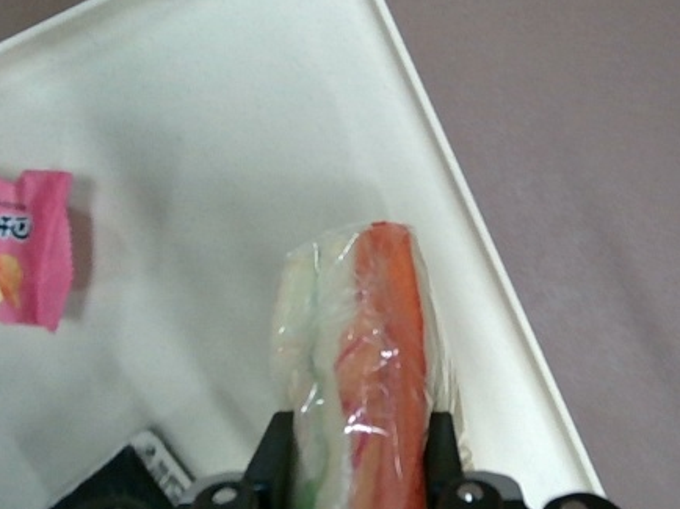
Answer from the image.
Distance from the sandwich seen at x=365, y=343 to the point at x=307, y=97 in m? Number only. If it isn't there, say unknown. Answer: 0.12
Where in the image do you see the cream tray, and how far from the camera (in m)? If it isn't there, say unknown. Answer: x=212, y=122, 0.25 meters
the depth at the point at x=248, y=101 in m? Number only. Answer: 0.24
